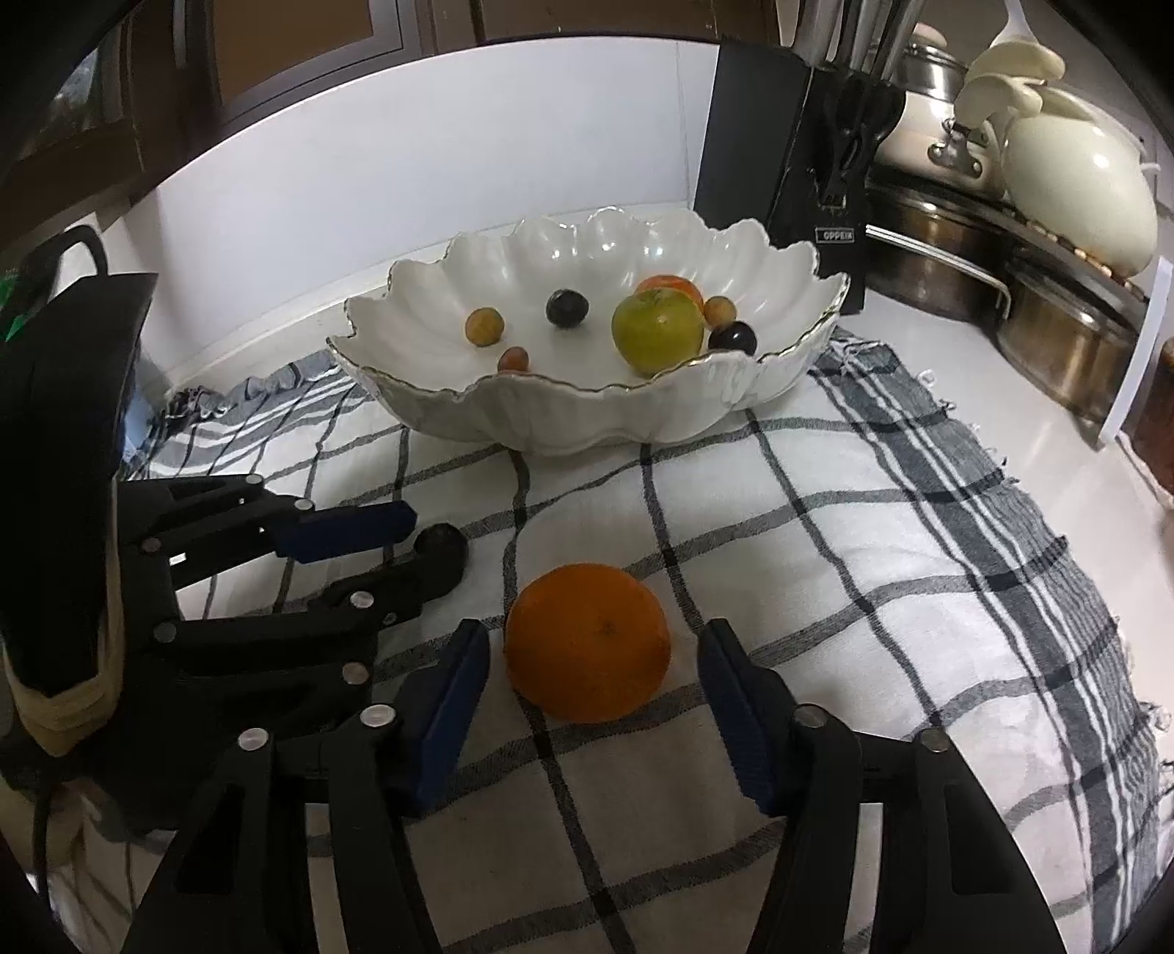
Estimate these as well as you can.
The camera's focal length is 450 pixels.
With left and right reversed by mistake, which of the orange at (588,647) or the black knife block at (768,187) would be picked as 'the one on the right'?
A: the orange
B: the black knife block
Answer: A
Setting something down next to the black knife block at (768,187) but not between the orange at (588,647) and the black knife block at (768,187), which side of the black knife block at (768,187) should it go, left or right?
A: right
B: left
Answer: A
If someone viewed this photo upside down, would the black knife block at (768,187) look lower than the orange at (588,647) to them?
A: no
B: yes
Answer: B
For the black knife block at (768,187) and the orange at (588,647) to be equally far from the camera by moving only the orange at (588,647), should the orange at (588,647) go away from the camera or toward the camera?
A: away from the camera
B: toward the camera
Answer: A
